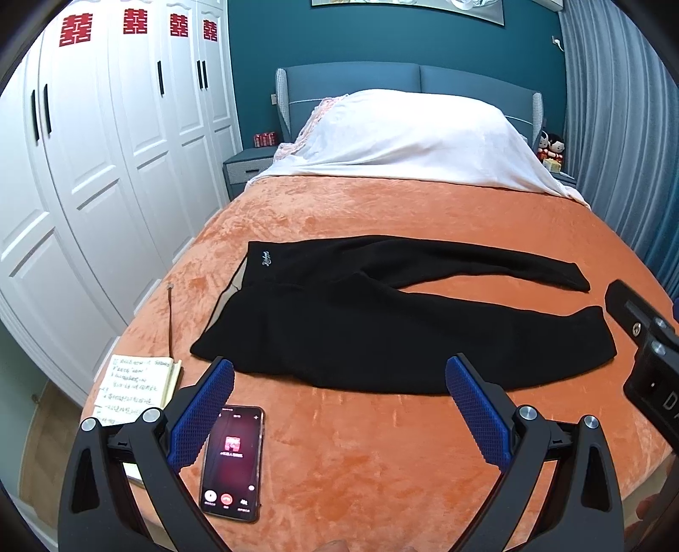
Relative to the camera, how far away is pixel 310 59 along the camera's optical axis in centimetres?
131.9

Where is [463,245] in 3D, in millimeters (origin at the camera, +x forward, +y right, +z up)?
(548, 279, 90)

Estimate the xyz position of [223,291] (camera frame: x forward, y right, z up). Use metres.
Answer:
(0.506, -0.243, -0.015)

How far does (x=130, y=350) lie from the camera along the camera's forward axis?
1.243 feet

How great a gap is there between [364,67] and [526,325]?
5.716 feet

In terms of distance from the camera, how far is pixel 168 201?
115.8cm

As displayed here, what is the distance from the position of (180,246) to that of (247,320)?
1.186 meters

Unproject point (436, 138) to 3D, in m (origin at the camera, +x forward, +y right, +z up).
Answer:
(0.945, 0.413, 0.628)

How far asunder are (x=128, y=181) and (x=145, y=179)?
12.3 cm

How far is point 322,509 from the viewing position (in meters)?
0.210

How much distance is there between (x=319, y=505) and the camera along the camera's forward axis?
0.700ft

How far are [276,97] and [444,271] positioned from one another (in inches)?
67.80

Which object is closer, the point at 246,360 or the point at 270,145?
the point at 246,360

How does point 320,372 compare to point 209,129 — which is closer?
point 320,372

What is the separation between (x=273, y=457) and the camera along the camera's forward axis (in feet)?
0.863

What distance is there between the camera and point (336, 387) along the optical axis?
34.1cm

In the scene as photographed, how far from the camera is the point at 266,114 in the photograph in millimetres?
1646

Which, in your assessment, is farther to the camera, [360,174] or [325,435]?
[360,174]

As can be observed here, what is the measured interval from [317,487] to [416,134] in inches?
47.27

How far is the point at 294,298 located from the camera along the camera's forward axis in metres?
0.478

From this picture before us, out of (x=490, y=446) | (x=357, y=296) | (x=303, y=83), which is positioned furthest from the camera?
(x=303, y=83)

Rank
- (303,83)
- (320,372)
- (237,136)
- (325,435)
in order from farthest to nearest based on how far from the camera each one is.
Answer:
1. (237,136)
2. (303,83)
3. (320,372)
4. (325,435)

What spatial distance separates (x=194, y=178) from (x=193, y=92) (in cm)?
59.8
